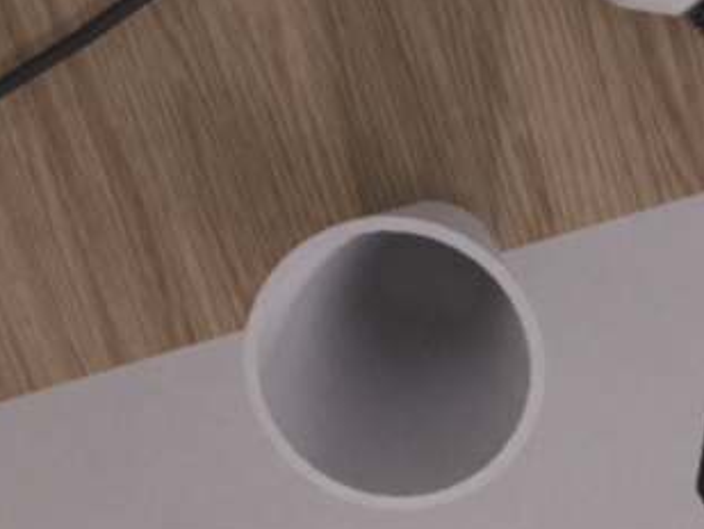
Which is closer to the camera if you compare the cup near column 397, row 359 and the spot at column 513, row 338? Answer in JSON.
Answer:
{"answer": "spot at column 513, row 338"}
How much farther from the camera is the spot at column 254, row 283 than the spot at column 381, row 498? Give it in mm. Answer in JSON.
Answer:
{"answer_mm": 110}
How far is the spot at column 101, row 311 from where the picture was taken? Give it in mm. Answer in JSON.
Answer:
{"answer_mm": 290}
